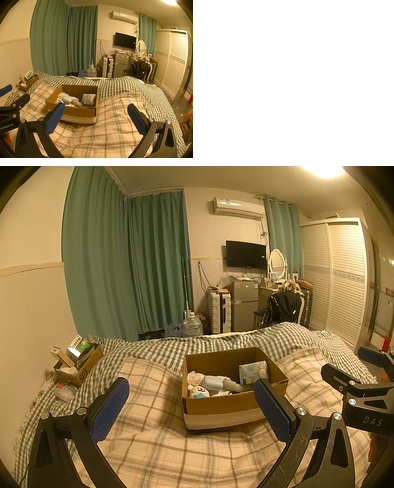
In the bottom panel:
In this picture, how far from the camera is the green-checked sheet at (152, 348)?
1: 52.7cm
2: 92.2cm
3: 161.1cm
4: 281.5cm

1: 52.7cm

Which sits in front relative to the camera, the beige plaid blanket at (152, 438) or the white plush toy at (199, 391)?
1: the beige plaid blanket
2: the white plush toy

1: the beige plaid blanket

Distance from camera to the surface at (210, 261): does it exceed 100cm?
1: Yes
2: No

1: Yes

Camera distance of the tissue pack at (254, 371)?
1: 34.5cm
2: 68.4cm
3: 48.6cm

1: 34.5cm

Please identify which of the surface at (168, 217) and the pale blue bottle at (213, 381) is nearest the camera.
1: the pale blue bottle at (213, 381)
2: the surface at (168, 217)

1: the pale blue bottle at (213, 381)

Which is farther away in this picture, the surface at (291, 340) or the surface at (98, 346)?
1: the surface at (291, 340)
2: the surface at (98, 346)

2: the surface at (98, 346)

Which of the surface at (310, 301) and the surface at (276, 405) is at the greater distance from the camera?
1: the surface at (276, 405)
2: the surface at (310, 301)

2: the surface at (310, 301)

